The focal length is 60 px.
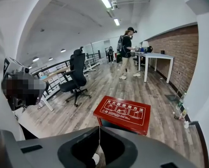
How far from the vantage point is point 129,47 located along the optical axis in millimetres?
1706

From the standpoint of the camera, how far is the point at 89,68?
4.209 meters

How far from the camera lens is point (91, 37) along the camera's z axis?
537.4cm

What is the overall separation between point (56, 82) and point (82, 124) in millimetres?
2406

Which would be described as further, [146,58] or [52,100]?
[52,100]

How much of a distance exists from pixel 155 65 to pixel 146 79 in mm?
1342

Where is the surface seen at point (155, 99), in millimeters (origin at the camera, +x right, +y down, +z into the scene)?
(1010, 273, 1080)

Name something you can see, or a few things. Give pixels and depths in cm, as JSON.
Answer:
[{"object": "box", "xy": [123, 112], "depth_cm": 38.3}]

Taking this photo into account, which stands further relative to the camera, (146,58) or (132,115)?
(146,58)

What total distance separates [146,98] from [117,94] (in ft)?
2.101

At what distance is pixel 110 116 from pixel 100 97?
3.568 feet

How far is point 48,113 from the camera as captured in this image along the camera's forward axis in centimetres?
115.5

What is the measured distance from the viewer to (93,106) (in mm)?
1209

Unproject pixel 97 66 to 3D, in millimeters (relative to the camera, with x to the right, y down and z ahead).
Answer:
(-495, -1316, 4953)

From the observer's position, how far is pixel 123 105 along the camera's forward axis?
1.405 ft

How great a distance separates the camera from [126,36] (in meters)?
1.623

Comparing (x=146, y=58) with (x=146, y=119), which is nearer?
(x=146, y=119)

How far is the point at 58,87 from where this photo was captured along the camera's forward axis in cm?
232.5
